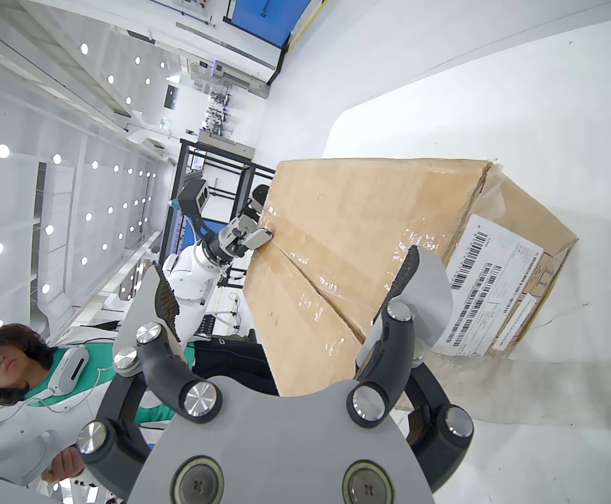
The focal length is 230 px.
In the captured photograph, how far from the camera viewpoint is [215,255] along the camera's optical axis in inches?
16.39

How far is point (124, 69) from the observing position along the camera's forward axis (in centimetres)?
426.6

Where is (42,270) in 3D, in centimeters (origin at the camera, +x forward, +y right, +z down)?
(383.3, -429.5, 40.3)

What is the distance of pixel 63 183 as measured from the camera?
13.249 ft

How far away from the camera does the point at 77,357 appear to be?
2.112 feet

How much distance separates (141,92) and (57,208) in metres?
2.80

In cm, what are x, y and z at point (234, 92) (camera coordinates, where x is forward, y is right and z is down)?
(441.0, -112.0, -301.4)

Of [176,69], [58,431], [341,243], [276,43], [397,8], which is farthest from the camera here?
[176,69]

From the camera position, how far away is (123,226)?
5.52m

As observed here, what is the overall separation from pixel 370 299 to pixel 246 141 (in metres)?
5.12

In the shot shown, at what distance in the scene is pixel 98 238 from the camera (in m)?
4.96

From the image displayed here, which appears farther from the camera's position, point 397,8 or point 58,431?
point 397,8

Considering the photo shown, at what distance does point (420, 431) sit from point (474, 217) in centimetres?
9.7

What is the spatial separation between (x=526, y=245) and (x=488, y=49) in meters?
1.30

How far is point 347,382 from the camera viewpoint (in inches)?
2.48

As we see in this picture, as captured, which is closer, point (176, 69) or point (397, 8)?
point (397, 8)

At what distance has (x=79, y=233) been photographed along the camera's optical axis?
4489 millimetres

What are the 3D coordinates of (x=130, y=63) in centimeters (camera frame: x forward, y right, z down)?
(432.0, -315.9, -363.3)

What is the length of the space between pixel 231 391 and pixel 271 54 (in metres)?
4.83

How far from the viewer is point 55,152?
149.64 inches

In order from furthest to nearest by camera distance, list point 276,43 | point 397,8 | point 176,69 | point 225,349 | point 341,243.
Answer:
point 176,69 → point 276,43 → point 397,8 → point 225,349 → point 341,243

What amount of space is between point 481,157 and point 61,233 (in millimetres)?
5885

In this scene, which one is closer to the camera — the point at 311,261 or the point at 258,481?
the point at 258,481
